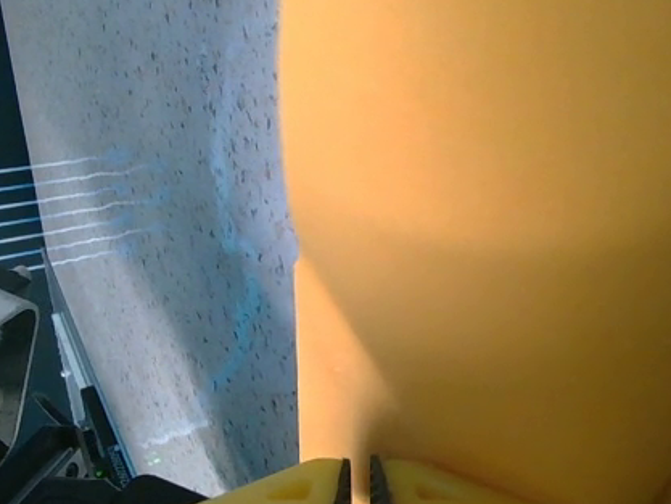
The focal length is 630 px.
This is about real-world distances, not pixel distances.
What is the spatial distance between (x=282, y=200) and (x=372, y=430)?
0.049 meters

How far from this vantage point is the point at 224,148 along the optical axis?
5.65 inches

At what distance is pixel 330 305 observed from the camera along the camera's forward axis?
0.095 metres

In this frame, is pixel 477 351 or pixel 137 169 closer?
pixel 477 351

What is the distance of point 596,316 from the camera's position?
0.061 m

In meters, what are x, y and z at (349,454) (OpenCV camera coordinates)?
(0.002, 0.032, 0.100)

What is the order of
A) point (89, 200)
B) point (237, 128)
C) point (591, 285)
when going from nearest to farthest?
point (591, 285) < point (237, 128) < point (89, 200)

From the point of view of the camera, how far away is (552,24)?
5.7 cm

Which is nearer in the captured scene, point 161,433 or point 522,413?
point 522,413

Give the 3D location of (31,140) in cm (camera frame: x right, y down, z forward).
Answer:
(-25.0, -9.1, 52.3)

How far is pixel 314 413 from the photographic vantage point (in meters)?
0.109

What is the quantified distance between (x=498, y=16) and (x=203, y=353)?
158mm

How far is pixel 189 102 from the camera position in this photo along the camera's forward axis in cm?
15.9

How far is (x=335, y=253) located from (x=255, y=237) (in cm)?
5.1

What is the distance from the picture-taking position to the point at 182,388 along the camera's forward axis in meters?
0.233

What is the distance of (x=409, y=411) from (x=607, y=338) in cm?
3.2

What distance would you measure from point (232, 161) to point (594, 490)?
3.98 inches

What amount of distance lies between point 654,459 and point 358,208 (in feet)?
0.149

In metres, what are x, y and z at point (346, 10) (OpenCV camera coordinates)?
(0.001, -0.030, 0.078)

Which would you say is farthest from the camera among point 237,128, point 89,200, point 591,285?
point 89,200

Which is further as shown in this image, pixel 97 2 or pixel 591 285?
pixel 97 2

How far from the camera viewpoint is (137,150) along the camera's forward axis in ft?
0.706

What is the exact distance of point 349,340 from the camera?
0.304ft
